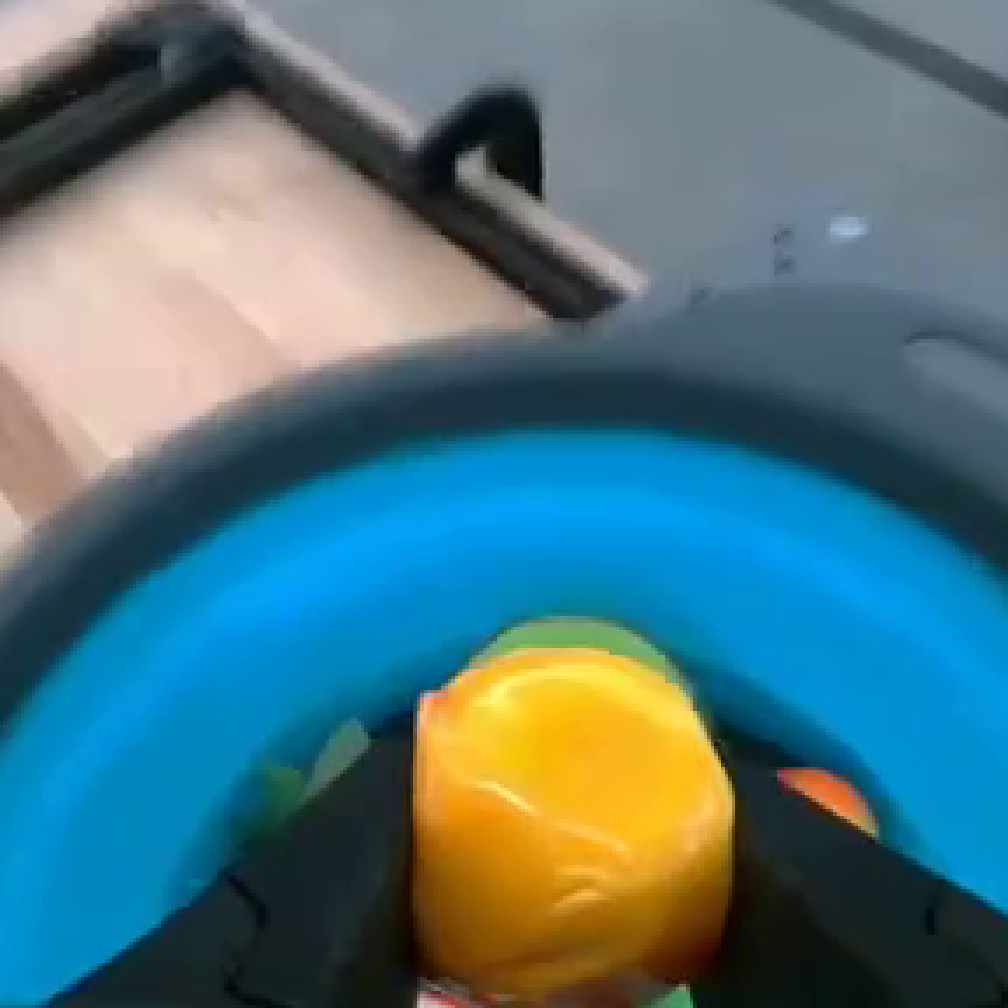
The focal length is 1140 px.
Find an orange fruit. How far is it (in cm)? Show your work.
Pixel: (568, 792)
Edges: (574, 649), (574, 1002)
Span in the image = 1002 - 649 = 353 px
Actual span ~ 3.0 cm
Depth = focal length * actual span / span in the image = 1140 * 3.0 / 353 = 9.7 cm
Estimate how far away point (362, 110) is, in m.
0.550
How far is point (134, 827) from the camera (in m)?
0.196
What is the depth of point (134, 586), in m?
0.189
